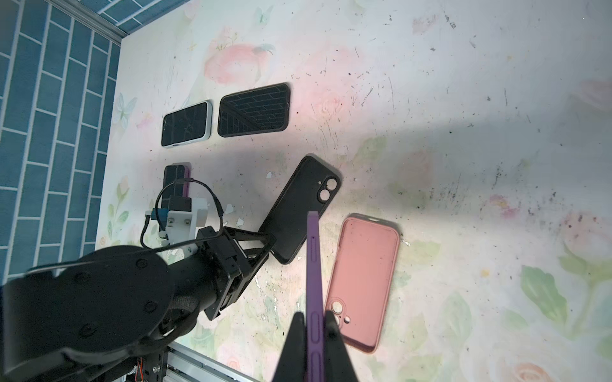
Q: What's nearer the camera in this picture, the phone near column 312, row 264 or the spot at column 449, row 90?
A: The phone near column 312, row 264
